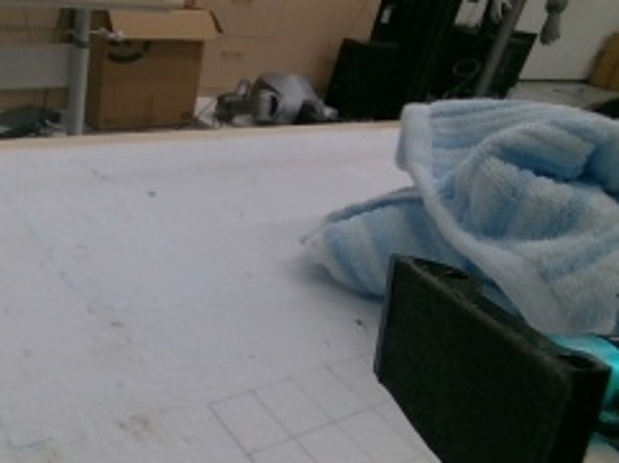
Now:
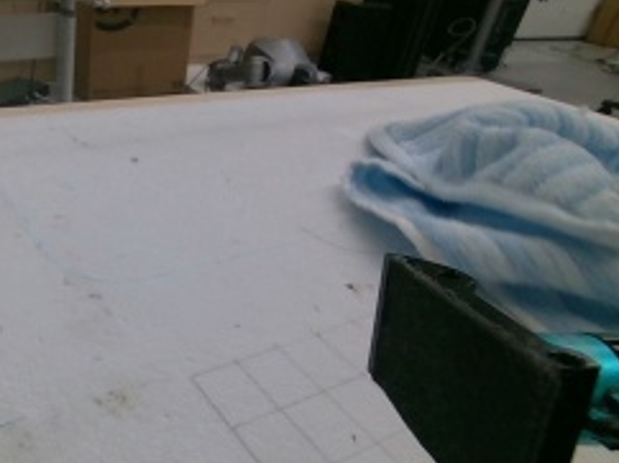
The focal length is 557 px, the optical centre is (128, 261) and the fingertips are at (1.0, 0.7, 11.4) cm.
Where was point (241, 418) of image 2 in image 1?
[257, 445]
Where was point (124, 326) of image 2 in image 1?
[145, 354]
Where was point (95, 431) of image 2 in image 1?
[119, 452]
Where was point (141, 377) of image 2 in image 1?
[162, 403]
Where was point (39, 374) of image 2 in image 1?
[66, 398]
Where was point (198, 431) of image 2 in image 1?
[216, 455]
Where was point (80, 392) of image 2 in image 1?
[105, 416]
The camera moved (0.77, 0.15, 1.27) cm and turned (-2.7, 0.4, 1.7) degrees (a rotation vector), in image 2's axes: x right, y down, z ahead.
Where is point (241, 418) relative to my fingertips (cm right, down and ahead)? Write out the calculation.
In image 1: (257, 445)
Lens distortion: small
With the camera's turn undone = (257, 445) rotated by (2.7, -0.4, -1.7) degrees = (256, 412)
Parallax in x = 256 - 241 = 15 px
Pixels from centre = 256 - 128 = 128 px
Depth = (focal length · move right - pixels from centre · move ahead) / parallax = (557 · 0.77 - 128 · 1.27) / 15 = (428.89 - 162.56) / 15 = 266.33 / 15 = 17.8 cm
Right of the camera = (x - centre x) · depth / focal length = (241 - 128) · 17.8 / 557 = 3.6 cm
Down from the camera = (y - centre y) · depth / focal length = (418 - 261) · 17.8 / 557 = 5.0 cm
Offset = (right, down, depth) - fingertips = (3.6, 5.0, 17.8) - (1.0, 0.7, 11.4) = (2.6, 4.3, 6.4) cm
If I closed now, would that point be between the fingertips? no
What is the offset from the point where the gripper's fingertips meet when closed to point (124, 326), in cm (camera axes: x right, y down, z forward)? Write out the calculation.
In image 1: (145, 354)
Lens distortion: small, but the parallax is too slight for a reliable depth
Estimated depth ≈ 21.1 cm
Right of the camera = (x - centre x) · depth / focal length = (124 - 128) · 21.1 / 557 = -0.2 cm
Down from the camera = (y - centre y) · depth / focal length = (326 - 261) · 21.1 / 557 = 2.5 cm
Offset = (right, down, depth) - fingertips = (-0.2, 2.5, 21.1) - (1.0, 0.7, 11.4) = (-1.2, 1.8, 9.7) cm
If I closed now, would that point be between the fingertips? no
